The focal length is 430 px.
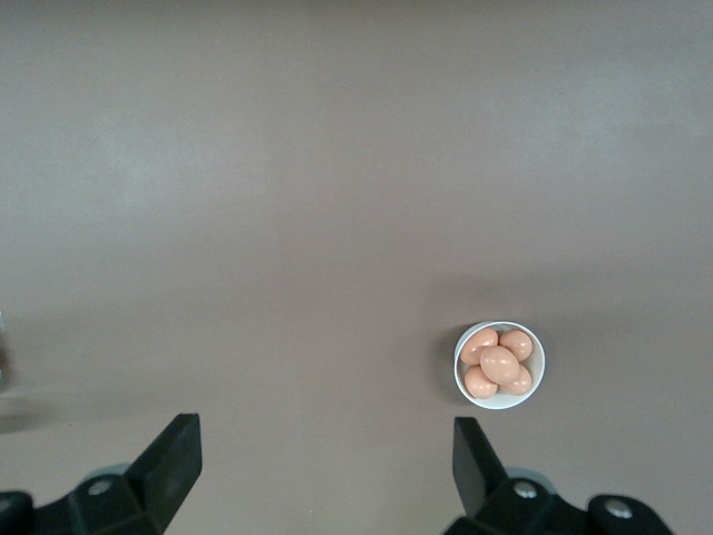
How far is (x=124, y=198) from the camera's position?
1.806ft

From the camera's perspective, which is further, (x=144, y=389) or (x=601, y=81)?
(x=144, y=389)

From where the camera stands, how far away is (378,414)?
0.607 metres

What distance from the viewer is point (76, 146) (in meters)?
0.539

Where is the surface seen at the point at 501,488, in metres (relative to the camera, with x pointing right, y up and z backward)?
(0.036, -0.055, -0.107)

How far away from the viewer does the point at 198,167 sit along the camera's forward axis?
1.797ft

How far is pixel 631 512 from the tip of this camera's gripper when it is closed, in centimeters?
10.0

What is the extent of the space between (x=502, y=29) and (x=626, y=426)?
57.6 cm

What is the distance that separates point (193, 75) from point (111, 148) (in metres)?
0.139

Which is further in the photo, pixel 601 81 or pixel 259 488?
pixel 259 488

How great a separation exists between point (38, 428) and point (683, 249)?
0.925 m

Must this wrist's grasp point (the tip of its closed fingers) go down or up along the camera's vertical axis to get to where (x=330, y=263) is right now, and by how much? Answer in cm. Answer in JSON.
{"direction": "up", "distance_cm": 6.7}

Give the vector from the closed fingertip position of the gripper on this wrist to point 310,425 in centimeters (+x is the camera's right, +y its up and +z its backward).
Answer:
(-5.8, -16.0, -44.2)

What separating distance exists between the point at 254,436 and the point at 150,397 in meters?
0.153

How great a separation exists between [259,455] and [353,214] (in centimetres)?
36.5

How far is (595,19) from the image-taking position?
53.7cm

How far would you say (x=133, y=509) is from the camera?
0.332 feet

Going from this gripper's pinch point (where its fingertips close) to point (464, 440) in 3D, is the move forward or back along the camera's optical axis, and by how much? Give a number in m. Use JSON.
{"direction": "back", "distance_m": 0.034}

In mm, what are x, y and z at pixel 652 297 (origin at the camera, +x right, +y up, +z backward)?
(408, -39, -595)

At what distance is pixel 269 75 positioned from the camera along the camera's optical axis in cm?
53.4

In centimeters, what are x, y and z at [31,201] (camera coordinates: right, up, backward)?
(-42.0, 8.7, -54.7)

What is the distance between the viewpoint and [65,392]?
1.925ft

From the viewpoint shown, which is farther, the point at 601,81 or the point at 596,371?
the point at 596,371

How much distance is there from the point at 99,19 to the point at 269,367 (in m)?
0.483

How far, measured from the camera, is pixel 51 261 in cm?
55.9
